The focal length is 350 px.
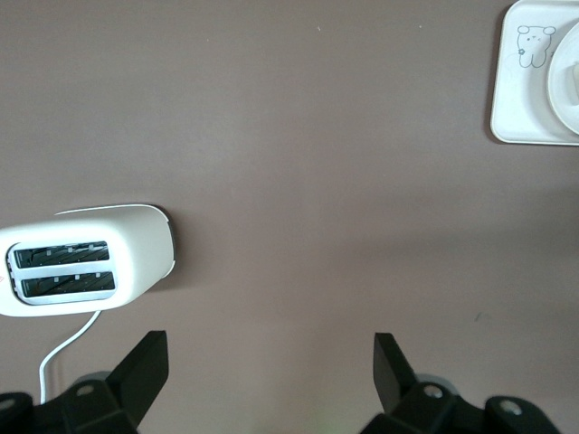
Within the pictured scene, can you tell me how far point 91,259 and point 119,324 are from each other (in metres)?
0.217

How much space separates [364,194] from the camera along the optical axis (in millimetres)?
603

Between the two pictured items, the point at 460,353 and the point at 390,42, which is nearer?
the point at 390,42

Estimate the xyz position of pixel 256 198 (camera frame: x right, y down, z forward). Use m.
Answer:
(-0.062, -0.039, 0.605)

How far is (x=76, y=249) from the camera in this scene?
0.497 metres

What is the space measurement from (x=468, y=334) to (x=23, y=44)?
2.990ft

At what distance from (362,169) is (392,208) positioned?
86 mm

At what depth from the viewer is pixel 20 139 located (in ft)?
1.942

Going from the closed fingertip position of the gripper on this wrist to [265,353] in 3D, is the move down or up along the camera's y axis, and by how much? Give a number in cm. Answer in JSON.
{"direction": "down", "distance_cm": 18.4}

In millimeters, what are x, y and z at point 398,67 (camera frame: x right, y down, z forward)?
(174, -251, 570)

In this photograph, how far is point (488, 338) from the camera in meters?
0.643

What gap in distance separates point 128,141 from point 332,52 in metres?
0.370

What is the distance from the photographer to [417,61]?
0.568m

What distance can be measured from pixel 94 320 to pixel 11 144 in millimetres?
338

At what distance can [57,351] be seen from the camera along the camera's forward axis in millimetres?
648

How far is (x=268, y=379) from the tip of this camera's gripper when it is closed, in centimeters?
54.9

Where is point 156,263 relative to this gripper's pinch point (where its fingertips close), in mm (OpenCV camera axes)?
(-196, 3, 369)

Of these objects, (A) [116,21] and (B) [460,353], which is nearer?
(A) [116,21]

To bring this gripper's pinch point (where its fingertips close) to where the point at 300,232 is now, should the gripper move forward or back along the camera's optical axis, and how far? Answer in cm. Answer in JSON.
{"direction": "forward", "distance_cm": 45.0}

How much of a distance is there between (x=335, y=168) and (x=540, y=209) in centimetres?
36.5

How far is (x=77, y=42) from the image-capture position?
56.7cm

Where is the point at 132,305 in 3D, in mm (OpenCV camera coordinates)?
(-292, 154, 638)

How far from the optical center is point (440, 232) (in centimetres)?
61.3

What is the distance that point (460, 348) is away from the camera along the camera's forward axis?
0.646 metres
